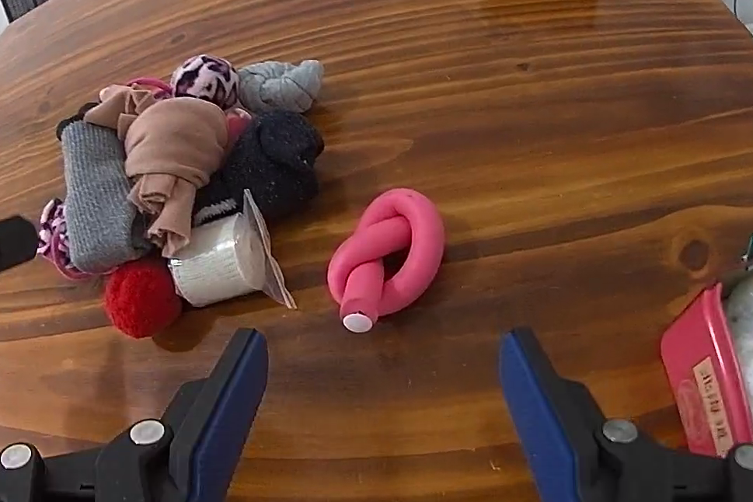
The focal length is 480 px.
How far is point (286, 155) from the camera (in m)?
0.22
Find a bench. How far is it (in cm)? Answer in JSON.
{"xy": [547, 119], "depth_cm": 26.4}
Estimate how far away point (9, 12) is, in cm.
144.6
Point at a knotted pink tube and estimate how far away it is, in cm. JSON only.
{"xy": [387, 256], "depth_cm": 22.1}
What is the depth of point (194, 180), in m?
0.22
